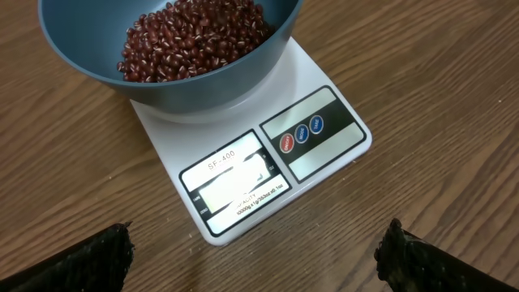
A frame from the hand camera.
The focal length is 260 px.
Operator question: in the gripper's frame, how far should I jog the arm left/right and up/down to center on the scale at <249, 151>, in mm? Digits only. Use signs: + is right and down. -8, 21
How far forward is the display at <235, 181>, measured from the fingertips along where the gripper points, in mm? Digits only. 96
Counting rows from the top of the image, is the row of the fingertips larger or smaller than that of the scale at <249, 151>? larger
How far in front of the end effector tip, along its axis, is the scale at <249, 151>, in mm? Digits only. 112
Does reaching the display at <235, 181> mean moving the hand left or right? left
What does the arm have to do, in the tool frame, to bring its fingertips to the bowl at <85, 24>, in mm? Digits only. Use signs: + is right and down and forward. -125, -69, 136
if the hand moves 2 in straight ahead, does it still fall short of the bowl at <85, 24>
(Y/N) Y
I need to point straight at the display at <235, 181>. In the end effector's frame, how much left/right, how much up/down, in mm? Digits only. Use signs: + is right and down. -18, 38
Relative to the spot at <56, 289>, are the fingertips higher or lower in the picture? higher
